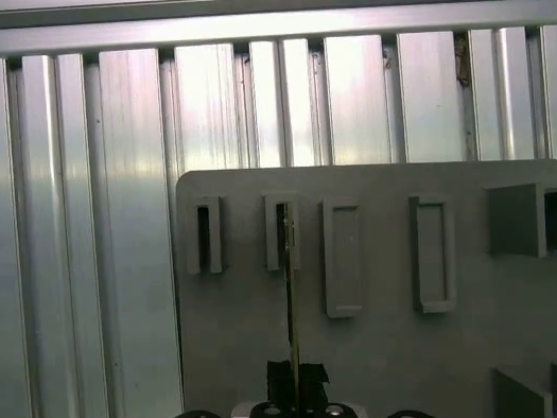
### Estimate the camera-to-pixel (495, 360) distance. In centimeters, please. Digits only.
21.9

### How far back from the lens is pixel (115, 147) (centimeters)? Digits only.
22.0

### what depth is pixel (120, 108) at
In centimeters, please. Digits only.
22.1

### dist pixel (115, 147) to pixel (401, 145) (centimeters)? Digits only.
15.2

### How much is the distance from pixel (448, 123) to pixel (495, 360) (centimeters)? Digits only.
12.7

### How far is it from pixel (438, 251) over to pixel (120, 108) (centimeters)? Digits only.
18.0

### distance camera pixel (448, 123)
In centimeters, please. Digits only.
22.9

